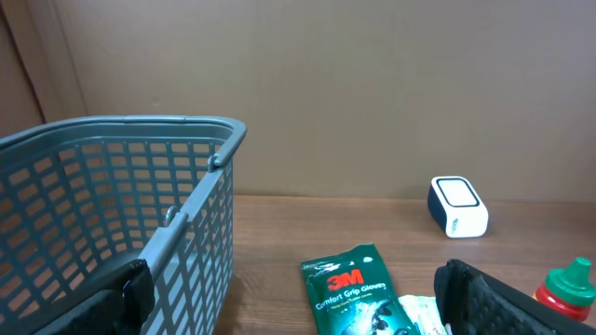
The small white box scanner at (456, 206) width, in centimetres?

10.1 centimetres wide.

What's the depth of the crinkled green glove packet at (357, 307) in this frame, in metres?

0.436 metres, roughly.

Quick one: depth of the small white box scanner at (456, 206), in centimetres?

About 62.4 centimetres from the camera.

